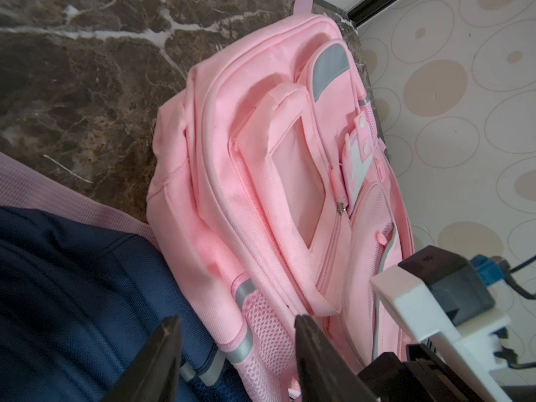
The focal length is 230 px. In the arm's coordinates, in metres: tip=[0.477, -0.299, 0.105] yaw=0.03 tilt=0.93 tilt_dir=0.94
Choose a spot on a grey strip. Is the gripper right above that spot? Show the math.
Grey strip: at (247, 287)
Where the gripper would land: (198, 310)
Error right in the picture ~ 0.027 m
Error up in the picture ~ 0.009 m
Picture right, in the arm's axes = (cos(yaw), sin(yaw)) = (cos(0.03), sin(0.03)) = (1.000, 0.030)
Picture up, in the arm's axes = (-sin(yaw), cos(yaw)) = (-0.030, 1.000)
Move = error right * picture right + error up * picture up = 0.027 * (1.000, 0.030) + 0.009 * (-0.030, 1.000) = (0.027, 0.010) m
Goal = tip + move = (0.477, -0.299) + (0.027, 0.010) = (0.504, -0.289) m
Length of the move = sqrt(0.027**2 + 0.010**2) = 0.029 m
Lined up (within 0.02 m)? 0.029 >= 0.02, so no
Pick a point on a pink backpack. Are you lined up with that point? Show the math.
Pink backpack: at (278, 220)
Where the gripper would land: (198, 310)
Error right in the picture ~ 0.043 m
Error up in the picture ~ 0.046 m
Picture right, in the arm's axes = (cos(yaw), sin(yaw)) = (cos(0.03), sin(0.03)) = (1.000, 0.030)
Picture up, in the arm's axes = (-sin(yaw), cos(yaw)) = (-0.030, 1.000)
Move = error right * picture right + error up * picture up = 0.043 * (1.000, 0.030) + 0.046 * (-0.030, 1.000) = (0.042, 0.047) m
Goal = tip + move = (0.477, -0.299) + (0.042, 0.047) = (0.519, -0.252) m
Length of the move = sqrt(0.042**2 + 0.047**2) = 0.063 m
Lined up (within 0.02 m)? 0.063 >= 0.02, so no
